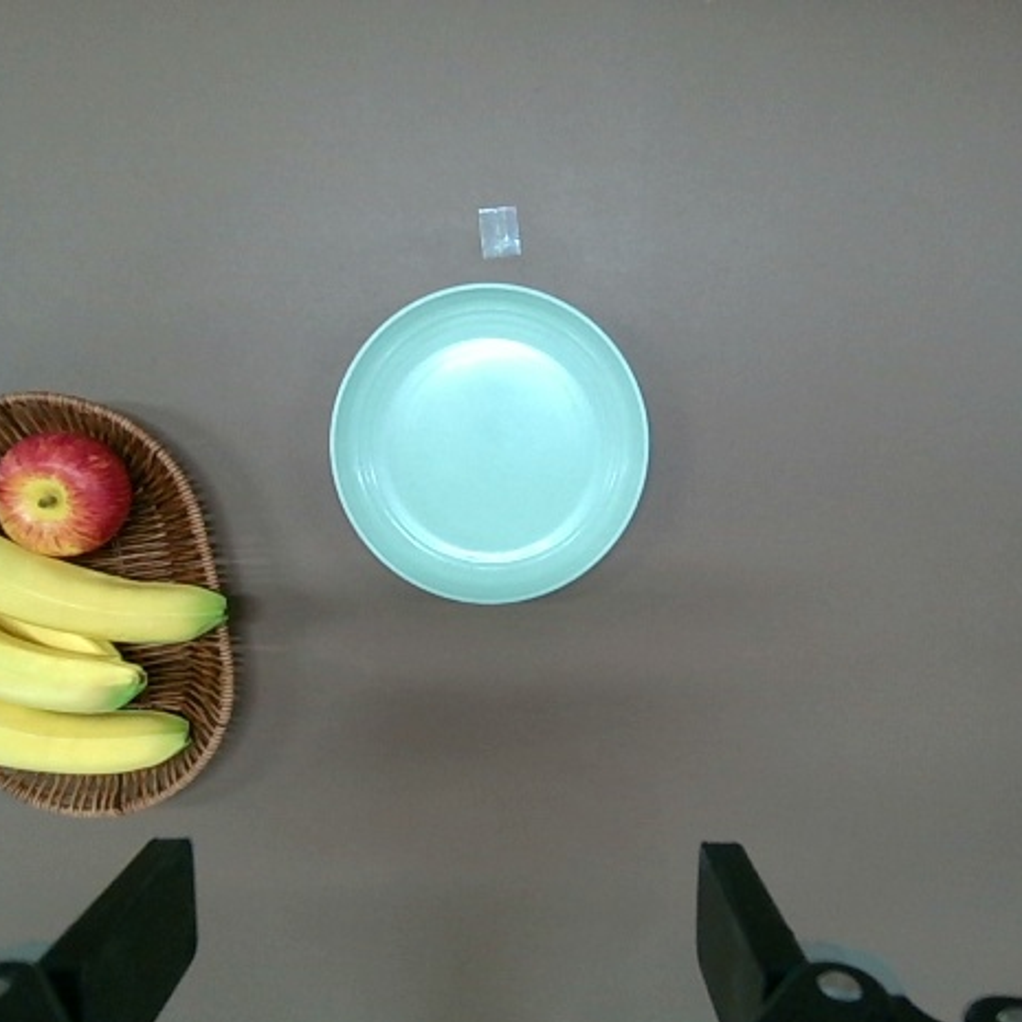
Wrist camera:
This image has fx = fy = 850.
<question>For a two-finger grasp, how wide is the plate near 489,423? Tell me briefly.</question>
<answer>Edge to edge, the plate near 489,423 spans 196 mm.</answer>
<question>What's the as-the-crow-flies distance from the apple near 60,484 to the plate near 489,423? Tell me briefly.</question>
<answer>Straight-line distance, the apple near 60,484 to the plate near 489,423: 258 mm.</answer>
